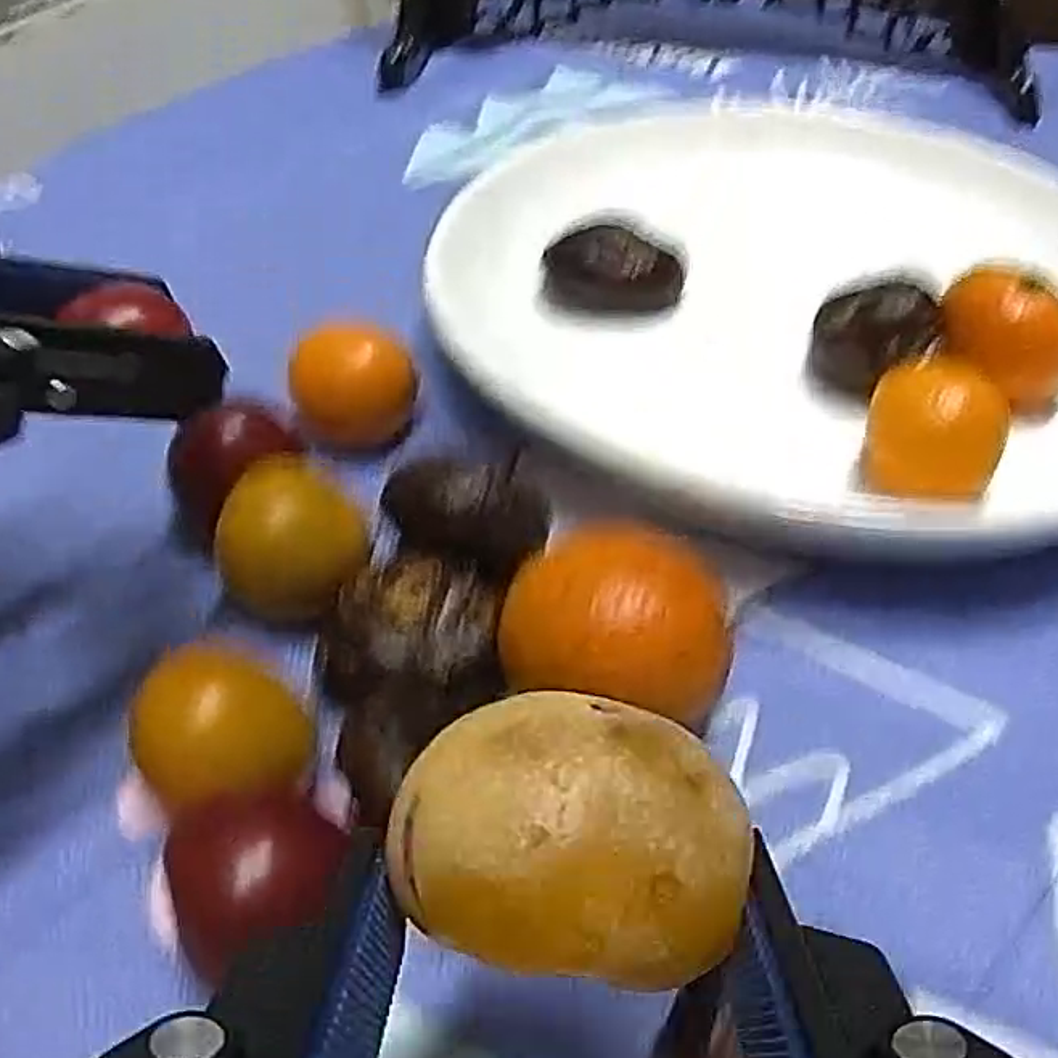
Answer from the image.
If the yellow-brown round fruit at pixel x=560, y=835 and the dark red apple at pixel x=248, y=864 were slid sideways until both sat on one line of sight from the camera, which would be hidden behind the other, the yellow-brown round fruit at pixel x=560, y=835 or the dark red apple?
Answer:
the dark red apple
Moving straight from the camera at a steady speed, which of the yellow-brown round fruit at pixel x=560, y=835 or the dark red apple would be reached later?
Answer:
the dark red apple
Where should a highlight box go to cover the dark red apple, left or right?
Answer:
left
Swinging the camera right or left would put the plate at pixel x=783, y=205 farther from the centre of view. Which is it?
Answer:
left
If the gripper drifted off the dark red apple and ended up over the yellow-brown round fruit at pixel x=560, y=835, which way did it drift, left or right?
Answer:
right
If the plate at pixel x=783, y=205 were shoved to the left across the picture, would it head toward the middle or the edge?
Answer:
the middle
